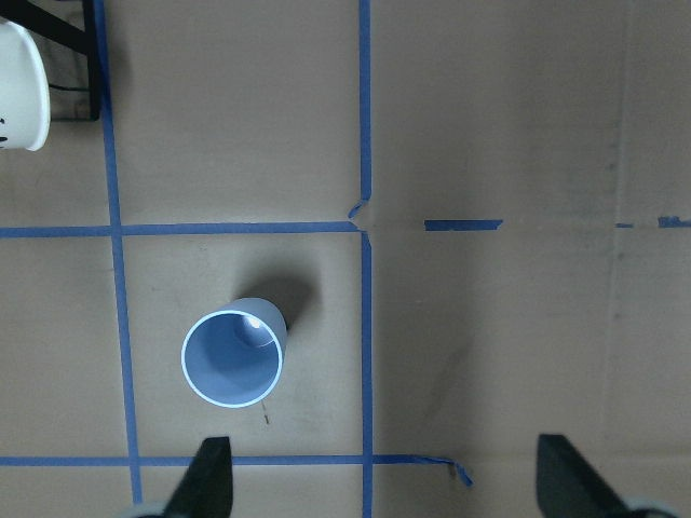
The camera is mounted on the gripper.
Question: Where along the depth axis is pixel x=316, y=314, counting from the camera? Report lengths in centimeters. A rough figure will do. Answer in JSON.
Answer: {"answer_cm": 49}

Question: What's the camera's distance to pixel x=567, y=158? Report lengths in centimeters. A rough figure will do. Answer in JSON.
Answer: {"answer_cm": 47}

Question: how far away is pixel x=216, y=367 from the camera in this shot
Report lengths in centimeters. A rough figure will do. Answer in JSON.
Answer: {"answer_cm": 44}

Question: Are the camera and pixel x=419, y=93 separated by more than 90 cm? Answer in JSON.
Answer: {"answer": false}

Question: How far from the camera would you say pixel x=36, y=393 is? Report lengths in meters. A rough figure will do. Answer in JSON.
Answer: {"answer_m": 0.50}

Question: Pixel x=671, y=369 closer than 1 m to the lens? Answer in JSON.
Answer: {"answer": true}

